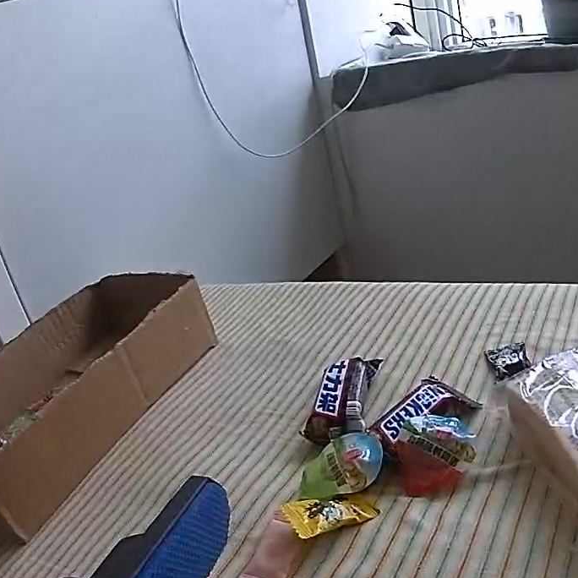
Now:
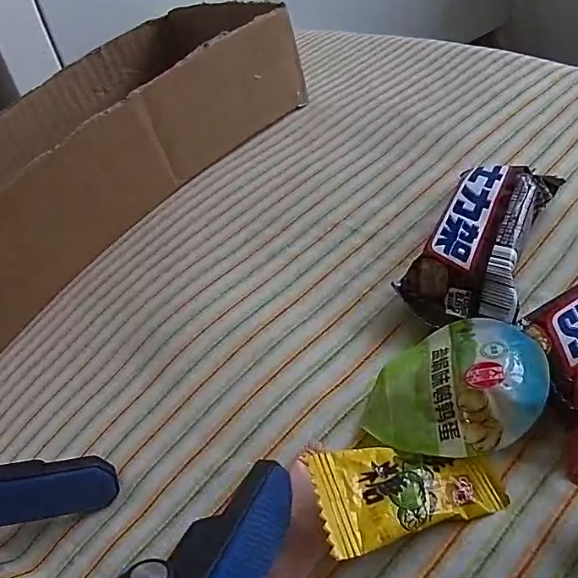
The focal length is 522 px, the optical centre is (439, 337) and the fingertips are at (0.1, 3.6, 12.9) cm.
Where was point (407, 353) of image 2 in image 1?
[314, 461]
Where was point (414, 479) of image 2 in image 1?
[330, 505]
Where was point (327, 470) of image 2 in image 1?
[288, 509]
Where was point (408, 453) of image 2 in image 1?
[324, 497]
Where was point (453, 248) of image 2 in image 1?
[327, 407]
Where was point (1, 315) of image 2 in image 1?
[48, 492]
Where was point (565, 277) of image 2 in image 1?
[391, 409]
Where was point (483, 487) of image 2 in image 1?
[365, 507]
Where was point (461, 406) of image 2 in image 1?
[344, 470]
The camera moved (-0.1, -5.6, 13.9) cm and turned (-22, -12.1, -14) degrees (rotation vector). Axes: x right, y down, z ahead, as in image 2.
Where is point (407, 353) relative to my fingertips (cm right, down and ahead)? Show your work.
Match in image 1: (314, 461)
Lens distortion: too large to triangulate
Depth by eye: about 14.3 cm
Right of the camera = (x - centre x) * depth / focal length = (407 - 439) * 14.3 / 522 = -0.9 cm
Down from the camera = (y - centre y) * depth / focal length = (353 - 337) * 14.3 / 522 = 0.4 cm
From the fingertips = (right, down, depth) - fingertips = (-0.9, 0.4, 14.3) - (0.1, 3.6, 12.9) = (-1.0, -3.2, 1.4) cm
Between the fingers? no
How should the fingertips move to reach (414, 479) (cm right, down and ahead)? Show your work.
Match in image 1: (330, 505)
Lens distortion: small
Corrected for the turn = (330, 505) rotated by (22, 12.1, 14) degrees = (433, 283)
Disparity in y = 283 - 479 = -196 px
Pixels from centre = 283 - 337 = -54 px
Depth = (focal length * move down - pixels from centre * move ahead) / disparity = (522 * (-5.6) - (-54) * 13.9) / (-196) = (-2923.2 - (-750.6)) / (-196) = -2172.6 / (-196) = 11.1 cm
Right of the camera = (x - centre x) * depth / focal length = (414 - 439) * 11.1 / 522 = -0.5 cm
Down from the camera = (y - centre y) * depth / focal length = (479 - 337) * 11.1 / 522 = 3.0 cm
From the fingertips = (right, down, depth) - fingertips = (-0.5, 3.0, 11.1) - (0.1, 3.6, 12.9) = (-0.6, -0.6, -1.8) cm
Between the fingers? yes
